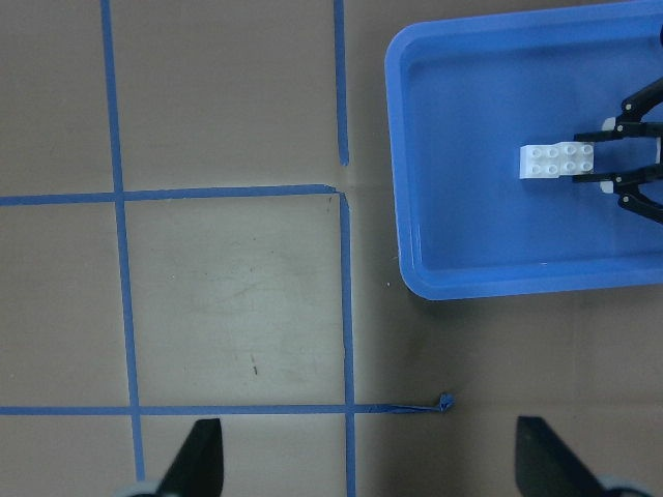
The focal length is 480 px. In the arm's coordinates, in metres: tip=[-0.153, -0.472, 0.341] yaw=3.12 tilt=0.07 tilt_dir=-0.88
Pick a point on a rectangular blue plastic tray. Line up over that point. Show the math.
Rectangular blue plastic tray: at (467, 238)
Where the gripper would land: (363, 283)
Gap right in the image ≈ 0.109 m
Gap up in the image ≈ 0.045 m
Image right, in the arm's axes = (cos(yaw), sin(yaw)) = (cos(3.12), sin(3.12)) = (-1.000, 0.022)
Image up, in the arm's axes = (-sin(yaw), cos(yaw)) = (-0.022, -1.000)
Move = gap right * image right + gap up * image up = 0.109 * (-1.000, 0.022) + 0.045 * (-0.022, -1.000) = (-0.110, -0.043) m
New position = tip + move = (-0.153, -0.472) + (-0.110, -0.043) = (-0.263, -0.515) m
Distance to move = sqrt((-0.110)^2 + (-0.043)^2) = 0.118 m
Lined up before the move (within 0.02 m)? 0.118 >= 0.02, so no
